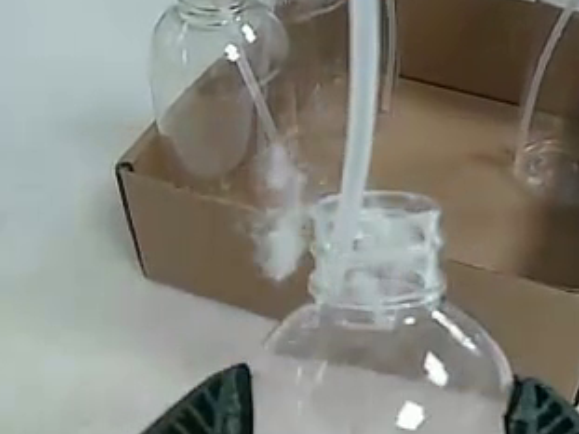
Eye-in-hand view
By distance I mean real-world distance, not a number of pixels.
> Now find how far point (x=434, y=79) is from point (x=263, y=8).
15.1 centimetres
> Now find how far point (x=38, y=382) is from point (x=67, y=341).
1.7 centimetres
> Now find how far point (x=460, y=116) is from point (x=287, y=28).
12.9 centimetres
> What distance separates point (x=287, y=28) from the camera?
26.3 centimetres
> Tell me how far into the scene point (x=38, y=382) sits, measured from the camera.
27.4 centimetres
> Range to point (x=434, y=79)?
37.7 centimetres
